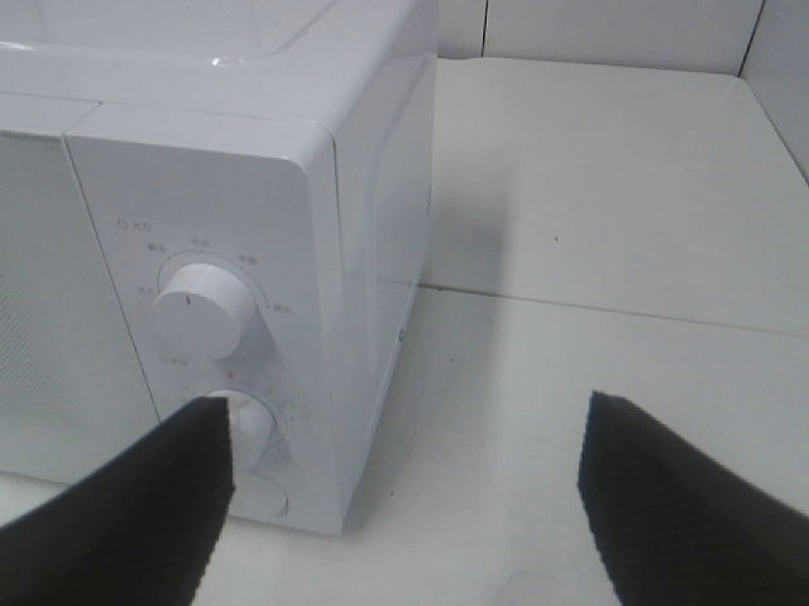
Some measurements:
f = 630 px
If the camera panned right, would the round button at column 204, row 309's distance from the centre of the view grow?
yes

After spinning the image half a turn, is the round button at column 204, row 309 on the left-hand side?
no

